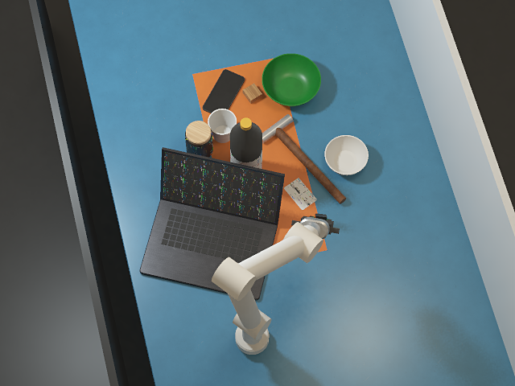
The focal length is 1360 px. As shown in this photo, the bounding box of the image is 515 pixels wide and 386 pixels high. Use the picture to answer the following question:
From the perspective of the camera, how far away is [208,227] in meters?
3.789

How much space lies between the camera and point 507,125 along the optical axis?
185.11 inches

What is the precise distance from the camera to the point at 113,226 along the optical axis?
4.548m

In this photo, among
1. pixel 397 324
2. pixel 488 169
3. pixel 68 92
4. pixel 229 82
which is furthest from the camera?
pixel 68 92

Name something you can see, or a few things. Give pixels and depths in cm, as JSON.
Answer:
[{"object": "block", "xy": [252, 93], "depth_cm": 394.6}, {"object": "bottle", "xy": [246, 144], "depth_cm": 362.8}]

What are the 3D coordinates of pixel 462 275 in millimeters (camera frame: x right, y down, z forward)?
(565, 227, 3749)

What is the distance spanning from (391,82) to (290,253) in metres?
0.972

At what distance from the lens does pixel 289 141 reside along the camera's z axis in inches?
152.84

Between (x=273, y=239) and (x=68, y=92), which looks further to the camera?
(x=68, y=92)

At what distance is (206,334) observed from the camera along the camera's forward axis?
3.679m

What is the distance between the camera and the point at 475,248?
3.739 metres

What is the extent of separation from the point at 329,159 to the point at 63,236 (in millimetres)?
1105

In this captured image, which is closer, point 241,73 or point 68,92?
point 241,73

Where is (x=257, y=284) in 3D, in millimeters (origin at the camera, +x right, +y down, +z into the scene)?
(1, 250, 3724)

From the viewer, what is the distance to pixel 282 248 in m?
3.186

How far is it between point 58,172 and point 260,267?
1678 mm

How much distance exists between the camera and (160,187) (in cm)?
378.6

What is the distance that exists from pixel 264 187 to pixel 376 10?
74.7cm
